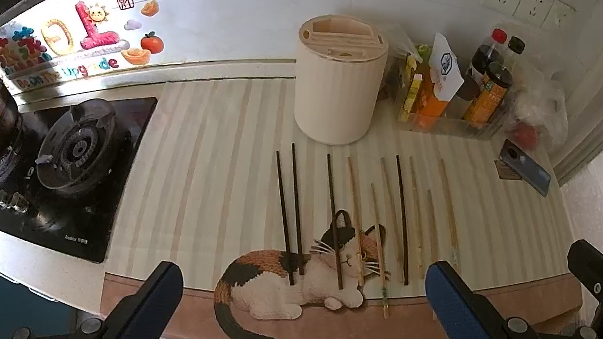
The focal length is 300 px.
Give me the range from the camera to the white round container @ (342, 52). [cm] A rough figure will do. Approximately 44 centimetres
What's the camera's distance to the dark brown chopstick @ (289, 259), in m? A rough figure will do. Approximately 0.50 metres
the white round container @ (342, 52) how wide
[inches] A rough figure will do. Approximately 6 inches
